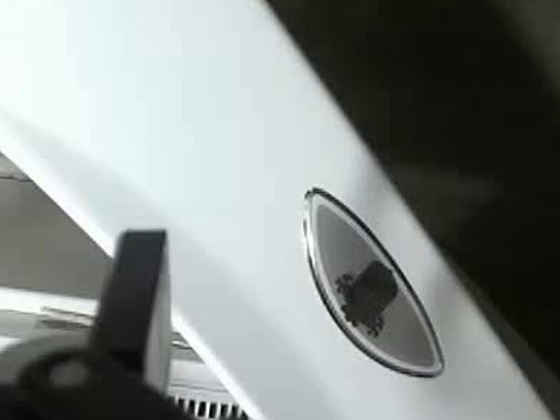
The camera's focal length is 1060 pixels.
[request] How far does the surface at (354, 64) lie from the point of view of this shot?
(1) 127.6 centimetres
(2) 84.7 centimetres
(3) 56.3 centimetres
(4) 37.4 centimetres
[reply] 1
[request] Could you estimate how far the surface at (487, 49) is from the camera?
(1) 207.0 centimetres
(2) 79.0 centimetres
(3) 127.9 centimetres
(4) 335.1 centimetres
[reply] 3
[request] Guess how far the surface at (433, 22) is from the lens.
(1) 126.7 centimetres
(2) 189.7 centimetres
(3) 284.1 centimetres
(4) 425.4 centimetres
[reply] 1
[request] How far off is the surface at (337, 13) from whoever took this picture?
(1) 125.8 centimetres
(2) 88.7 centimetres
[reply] 1
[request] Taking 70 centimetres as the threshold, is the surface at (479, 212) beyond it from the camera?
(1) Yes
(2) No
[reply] 1
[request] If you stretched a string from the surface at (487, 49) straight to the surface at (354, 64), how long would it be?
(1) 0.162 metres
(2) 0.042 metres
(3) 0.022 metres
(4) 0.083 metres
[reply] 1
